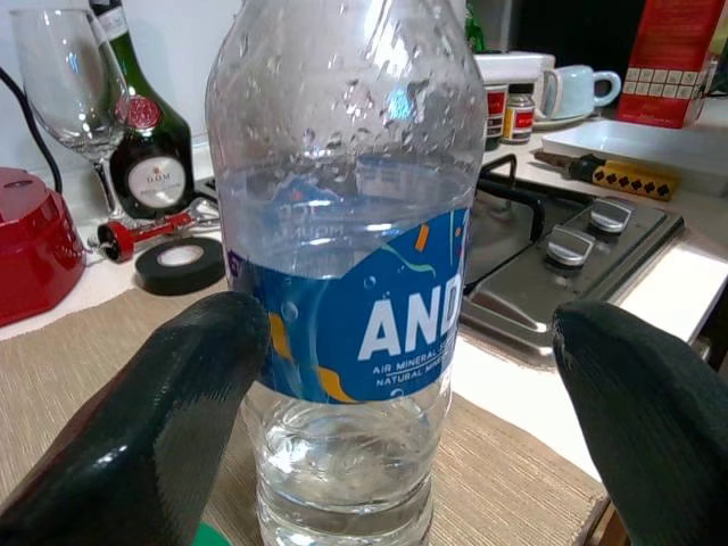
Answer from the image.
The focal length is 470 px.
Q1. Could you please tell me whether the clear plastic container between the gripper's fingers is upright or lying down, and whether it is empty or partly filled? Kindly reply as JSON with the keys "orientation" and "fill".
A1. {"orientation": "upright", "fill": "partly filled"}

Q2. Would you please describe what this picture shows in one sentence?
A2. A robot gripper's two dark fingers are on either side of a clear plastic water bottle with a blue label on a kitchen counter, with a stove, a wine glass, a dark green bottle and various other items behind it.

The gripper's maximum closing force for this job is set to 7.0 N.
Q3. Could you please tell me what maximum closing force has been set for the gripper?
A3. The maximum closing force is set to 7.0 N.

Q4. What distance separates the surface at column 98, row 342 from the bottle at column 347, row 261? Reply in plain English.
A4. The distance separating the surface at column 98, row 342 and the bottle at column 347, row 261 is roughly 11.2 inches.

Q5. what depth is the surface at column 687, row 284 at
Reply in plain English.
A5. The distance between the lens and the surface at column 687, row 284 is 14.3 inches.

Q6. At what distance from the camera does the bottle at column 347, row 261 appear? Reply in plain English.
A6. From the viewpoint of this photo, the bottle at column 347, row 261 is 3.8 inches away.

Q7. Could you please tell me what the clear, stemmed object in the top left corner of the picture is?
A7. It is an empty wine glass.

